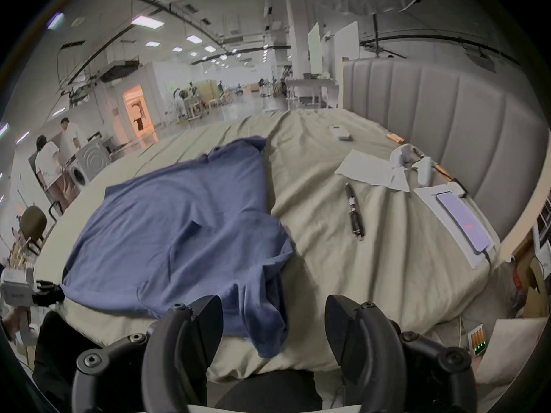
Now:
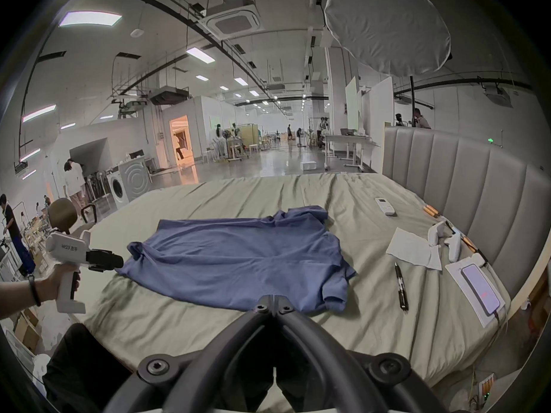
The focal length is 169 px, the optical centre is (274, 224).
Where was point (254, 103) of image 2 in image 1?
[212, 59]
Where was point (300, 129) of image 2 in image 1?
[263, 80]
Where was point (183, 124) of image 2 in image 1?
[137, 94]
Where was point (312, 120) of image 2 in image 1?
[275, 69]
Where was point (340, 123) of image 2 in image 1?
[304, 69]
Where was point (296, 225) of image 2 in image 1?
[228, 155]
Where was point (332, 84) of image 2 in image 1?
[294, 33]
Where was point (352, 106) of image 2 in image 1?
[316, 52]
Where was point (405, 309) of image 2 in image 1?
[360, 234]
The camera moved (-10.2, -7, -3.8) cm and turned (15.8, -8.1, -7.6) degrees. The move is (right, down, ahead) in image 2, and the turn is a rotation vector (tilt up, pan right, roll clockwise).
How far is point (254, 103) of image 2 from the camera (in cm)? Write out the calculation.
In image 1: (212, 59)
Lens distortion: too large to triangulate
Depth by eye: about 615.4 cm
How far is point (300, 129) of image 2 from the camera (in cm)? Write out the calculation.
In image 1: (263, 80)
Lens distortion: too large to triangulate
Depth by eye: about 632.3 cm
